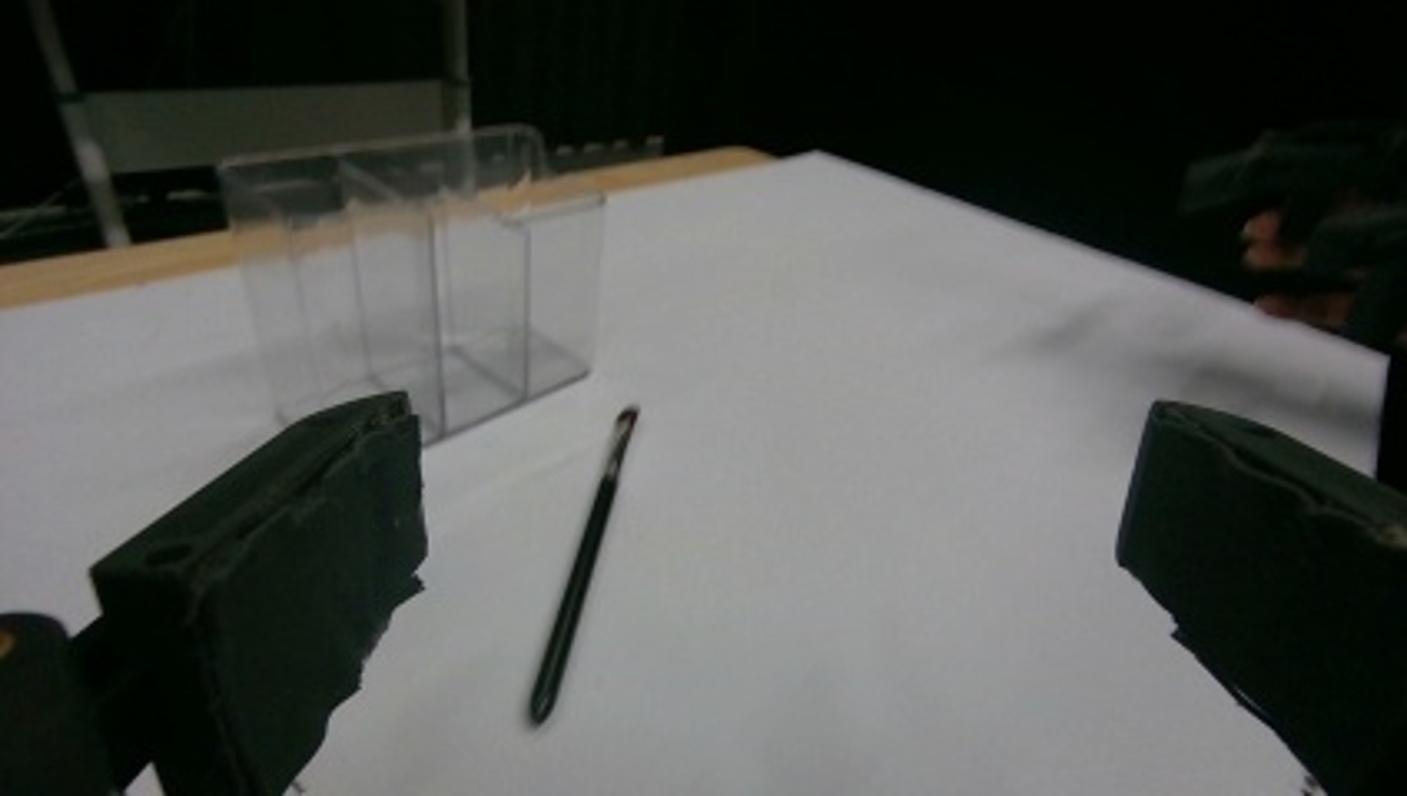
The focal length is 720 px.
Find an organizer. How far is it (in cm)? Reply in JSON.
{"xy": [416, 240], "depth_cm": 24.0}
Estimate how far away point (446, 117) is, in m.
1.72
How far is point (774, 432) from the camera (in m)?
0.33
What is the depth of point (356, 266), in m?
0.23
